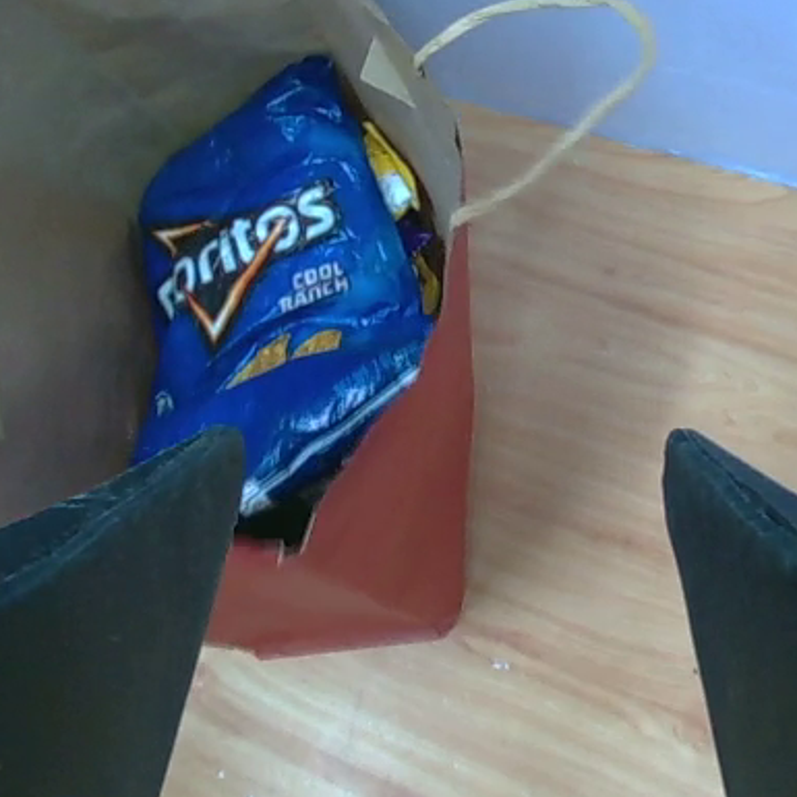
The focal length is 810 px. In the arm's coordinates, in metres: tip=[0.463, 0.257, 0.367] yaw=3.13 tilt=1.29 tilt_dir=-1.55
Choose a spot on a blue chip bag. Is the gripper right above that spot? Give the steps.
Blue chip bag: pixel (276, 328)
Going straight down, the gripper lands at: (547, 618)
Error right in the picture: about -0.124 m
Error up in the picture: about 0.128 m
Picture right, in the arm's axes = (cos(yaw), sin(yaw)) = (cos(3.13), sin(3.13)) = (-1.000, 0.012)
Picture up, in the arm's axes = (-sin(yaw), cos(yaw)) = (-0.012, -1.000)
Move = error right * picture right + error up * picture up = -0.124 * (-1.000, 0.012) + 0.128 * (-0.012, -1.000) = (0.122, -0.129) m
Goal = tip + move = (0.463, 0.257) + (0.122, -0.129) = (0.585, 0.128) m
Distance to move = sqrt(0.122^2 + (-0.129)^2) = 0.178 m
Lined up (within 0.02 m)? 0.178 >= 0.02, so no
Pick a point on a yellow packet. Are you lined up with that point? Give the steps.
Yellow packet: pixel (388, 172)
Going straight down, the gripper lands at: (547, 618)
Error right in the picture: about -0.073 m
Error up in the picture: about 0.219 m
Picture right, in the arm's axes = (cos(yaw), sin(yaw)) = (cos(3.13), sin(3.13)) = (-1.000, 0.012)
Picture up, in the arm's axes = (-sin(yaw), cos(yaw)) = (-0.012, -1.000)
Move = error right * picture right + error up * picture up = -0.073 * (-1.000, 0.012) + 0.219 * (-0.012, -1.000) = (0.070, -0.220) m
Goal = tip + move = (0.463, 0.257) + (0.070, -0.220) = (0.533, 0.037) m
Distance to move = sqrt(0.070^2 + (-0.220)^2) = 0.231 m
Lined up (within 0.02 m)? 0.231 >= 0.02, so no
